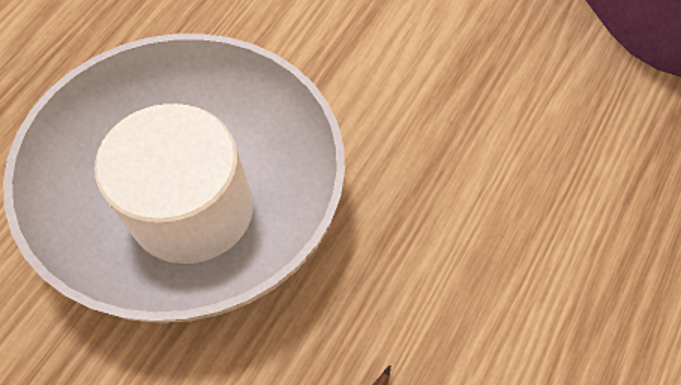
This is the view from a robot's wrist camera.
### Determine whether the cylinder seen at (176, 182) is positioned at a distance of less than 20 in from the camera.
Yes

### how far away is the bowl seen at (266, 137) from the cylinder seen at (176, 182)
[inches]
Approximately 2.3 in.

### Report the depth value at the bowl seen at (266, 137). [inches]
The bowl seen at (266, 137) sits about 12.2 in away.

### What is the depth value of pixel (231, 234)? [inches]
11.1 in.

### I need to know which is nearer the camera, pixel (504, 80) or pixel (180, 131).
Pixel (180, 131) is nearer the lens.

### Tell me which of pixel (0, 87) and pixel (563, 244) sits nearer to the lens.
Pixel (563, 244), it seems.

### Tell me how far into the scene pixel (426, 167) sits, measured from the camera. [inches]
Depth: 12.1 in.

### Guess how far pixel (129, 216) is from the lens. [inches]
10.0 in.

